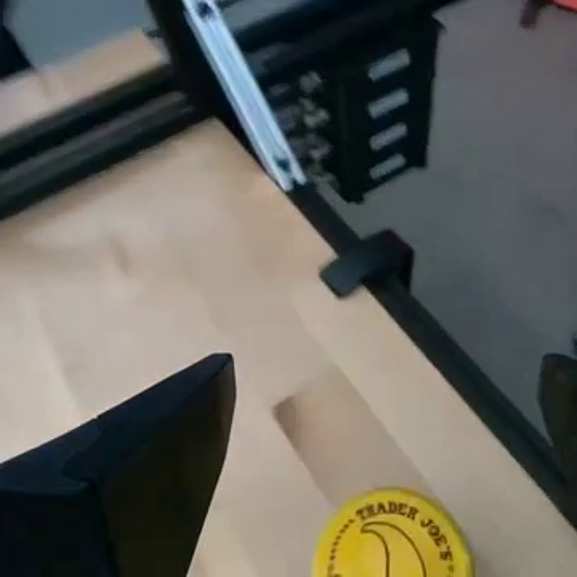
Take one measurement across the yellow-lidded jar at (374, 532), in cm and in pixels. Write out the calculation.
Physical size ≈ 4.2 cm
Opposite edges: (322, 532), (460, 532)
Size in pixels = 460 - 322 = 138 px
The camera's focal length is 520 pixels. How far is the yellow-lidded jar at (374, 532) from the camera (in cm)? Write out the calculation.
Depth = focal length * physical size / size in pixels = 520 * 4.2 / 138 = 15.8 cm
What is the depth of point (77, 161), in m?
0.404
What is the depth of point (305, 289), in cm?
33.7
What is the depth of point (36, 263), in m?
0.367
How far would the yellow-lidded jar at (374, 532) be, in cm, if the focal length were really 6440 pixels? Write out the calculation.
Depth = focal length * physical size / size in pixels = 6440 * 4.2 / 138 = 196.0 cm
